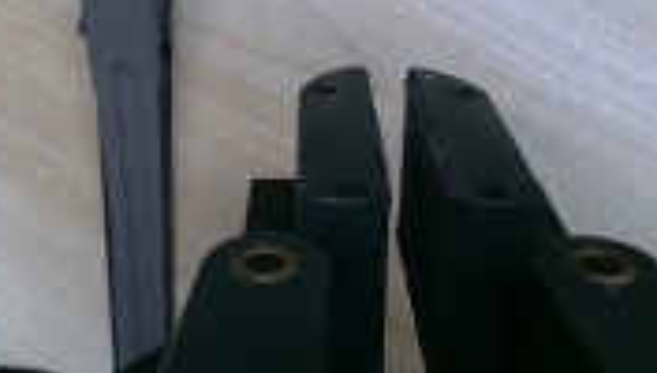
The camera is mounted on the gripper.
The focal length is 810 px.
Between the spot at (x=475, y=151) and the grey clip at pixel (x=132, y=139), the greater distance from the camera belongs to the grey clip at pixel (x=132, y=139).
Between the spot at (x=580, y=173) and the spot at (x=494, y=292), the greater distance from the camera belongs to the spot at (x=580, y=173).
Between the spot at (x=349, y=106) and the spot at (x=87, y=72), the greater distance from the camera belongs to the spot at (x=87, y=72).
